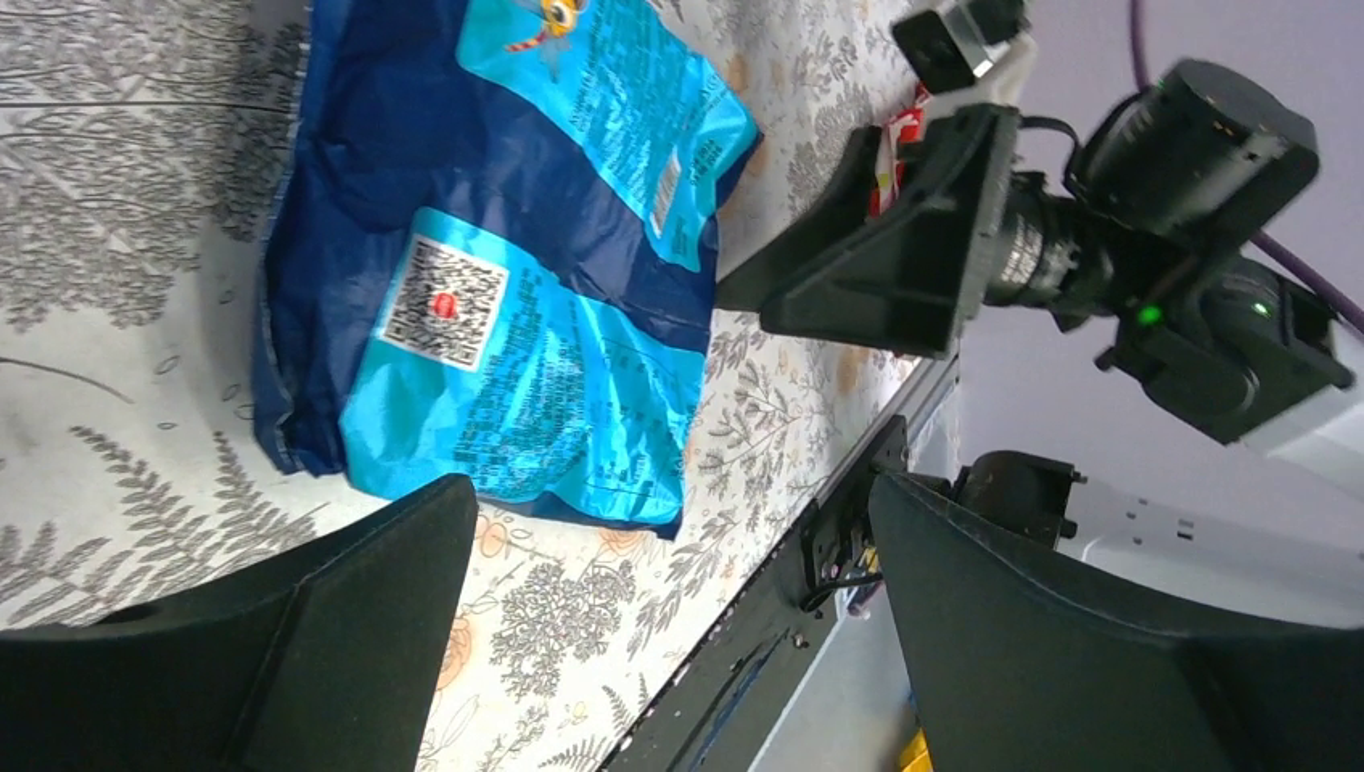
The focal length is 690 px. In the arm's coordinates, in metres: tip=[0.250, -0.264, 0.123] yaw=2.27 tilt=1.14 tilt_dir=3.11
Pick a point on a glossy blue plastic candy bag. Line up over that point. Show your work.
Glossy blue plastic candy bag: pixel (523, 145)
Spot straight below the gripper: (461, 442)
Gap right in the picture ≈ 0.014 m
Gap up in the picture ≈ 0.079 m
Picture right, in the arm's axes = (cos(yaw), sin(yaw)) = (cos(2.27), sin(2.27)) = (-0.644, 0.765)
Picture up, in the arm's axes = (-sin(yaw), cos(yaw)) = (-0.765, -0.644)
Move = gap right · picture right + gap up · picture up = 0.014 · (-0.644, 0.765) + 0.079 · (-0.765, -0.644) = (-0.069, -0.040) m
New position = tip + move = (0.250, -0.264) + (-0.069, -0.040) = (0.181, -0.304) m
Distance to move = √((-0.069)² + (-0.040)²) = 0.080 m
Already lined up (within 0.02 m)? 0.080 ≥ 0.02, so no
